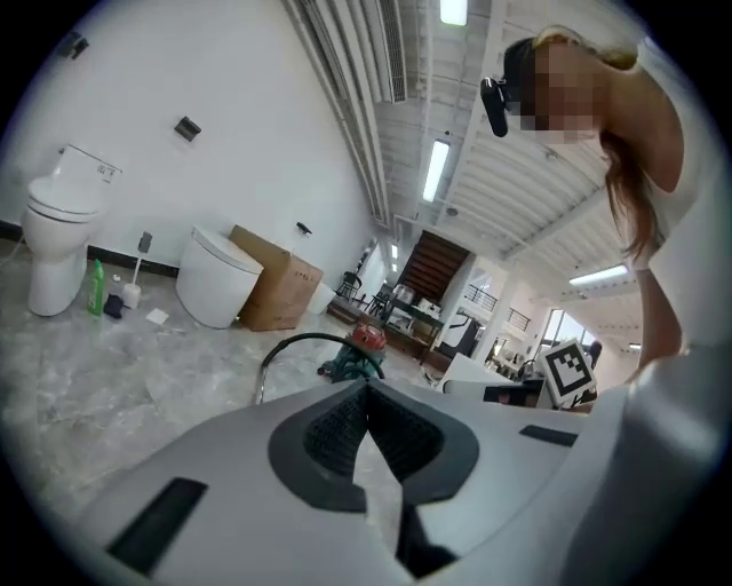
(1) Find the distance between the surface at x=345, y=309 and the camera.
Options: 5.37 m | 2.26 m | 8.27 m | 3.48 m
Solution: 3.48 m
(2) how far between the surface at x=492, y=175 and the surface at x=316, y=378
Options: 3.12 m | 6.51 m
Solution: 3.12 m
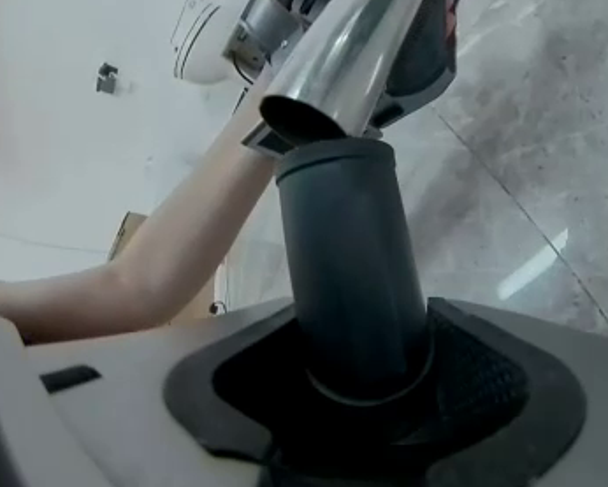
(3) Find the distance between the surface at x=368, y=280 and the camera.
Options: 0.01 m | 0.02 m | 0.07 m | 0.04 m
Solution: 0.07 m
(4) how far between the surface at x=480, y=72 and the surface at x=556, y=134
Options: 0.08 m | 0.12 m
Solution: 0.12 m
